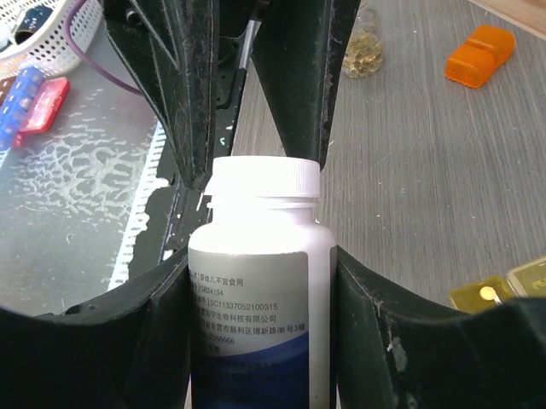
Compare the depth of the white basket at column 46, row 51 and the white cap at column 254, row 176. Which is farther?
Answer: The white basket
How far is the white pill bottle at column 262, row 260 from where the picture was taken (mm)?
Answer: 91 mm
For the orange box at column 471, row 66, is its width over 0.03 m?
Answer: Yep
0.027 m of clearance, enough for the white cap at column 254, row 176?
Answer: Yep
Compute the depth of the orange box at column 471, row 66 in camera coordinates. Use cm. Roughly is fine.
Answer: 32 cm
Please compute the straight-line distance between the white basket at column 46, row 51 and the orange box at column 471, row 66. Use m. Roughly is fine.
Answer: 0.66 m
